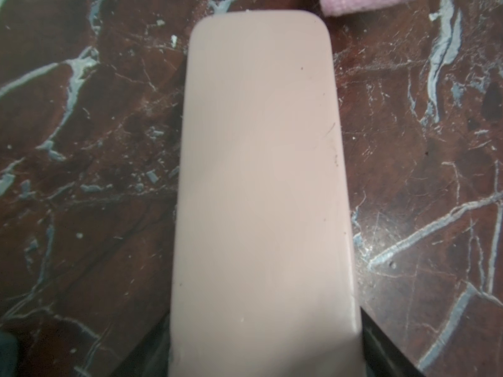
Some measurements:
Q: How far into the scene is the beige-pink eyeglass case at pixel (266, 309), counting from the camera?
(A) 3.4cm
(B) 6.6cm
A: (B)
